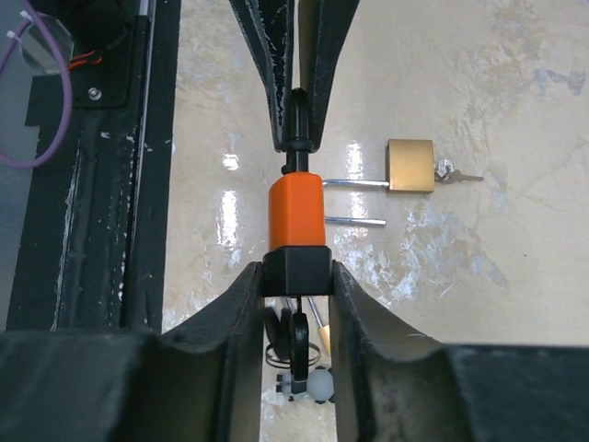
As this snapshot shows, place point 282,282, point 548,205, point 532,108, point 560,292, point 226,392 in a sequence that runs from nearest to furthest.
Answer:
point 226,392
point 282,282
point 560,292
point 548,205
point 532,108

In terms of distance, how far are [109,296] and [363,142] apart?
0.998 feet

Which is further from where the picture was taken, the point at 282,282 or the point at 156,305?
the point at 156,305

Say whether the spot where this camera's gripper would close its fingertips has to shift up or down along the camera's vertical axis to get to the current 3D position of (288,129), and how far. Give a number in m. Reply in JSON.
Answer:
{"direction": "up", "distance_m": 0.056}

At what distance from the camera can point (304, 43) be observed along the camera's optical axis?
136 mm

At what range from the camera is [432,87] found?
1.326 feet

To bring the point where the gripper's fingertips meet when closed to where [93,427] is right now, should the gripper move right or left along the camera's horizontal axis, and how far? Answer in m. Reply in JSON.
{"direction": "left", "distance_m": 0.016}

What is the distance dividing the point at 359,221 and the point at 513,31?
29.8cm

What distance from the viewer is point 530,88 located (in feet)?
1.31

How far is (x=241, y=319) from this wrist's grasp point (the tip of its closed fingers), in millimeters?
64

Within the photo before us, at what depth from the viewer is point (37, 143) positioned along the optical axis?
39.7cm

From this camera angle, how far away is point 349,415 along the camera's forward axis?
79mm

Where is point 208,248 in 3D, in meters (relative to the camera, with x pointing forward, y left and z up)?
(0.368, 0.095, -0.022)

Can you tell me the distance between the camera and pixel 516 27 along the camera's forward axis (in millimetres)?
421

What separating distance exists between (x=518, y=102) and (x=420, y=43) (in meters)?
0.13

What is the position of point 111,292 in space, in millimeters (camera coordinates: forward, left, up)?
(357, 189, -65)

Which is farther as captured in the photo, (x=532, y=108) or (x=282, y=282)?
(x=532, y=108)

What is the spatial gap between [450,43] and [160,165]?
36.0 centimetres

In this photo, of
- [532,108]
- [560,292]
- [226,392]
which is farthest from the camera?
[532,108]

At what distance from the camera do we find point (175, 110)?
0.41m

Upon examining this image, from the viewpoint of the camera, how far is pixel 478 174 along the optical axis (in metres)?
0.38

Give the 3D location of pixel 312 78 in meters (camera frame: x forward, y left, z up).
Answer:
(0.134, -0.004, 0.055)

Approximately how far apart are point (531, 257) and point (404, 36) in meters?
0.28

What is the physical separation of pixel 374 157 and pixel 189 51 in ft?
0.84

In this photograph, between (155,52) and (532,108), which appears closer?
(532,108)

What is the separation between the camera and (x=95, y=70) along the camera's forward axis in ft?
1.36

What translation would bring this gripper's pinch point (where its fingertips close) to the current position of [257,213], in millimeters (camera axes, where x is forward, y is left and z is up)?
(226, 45, 32)
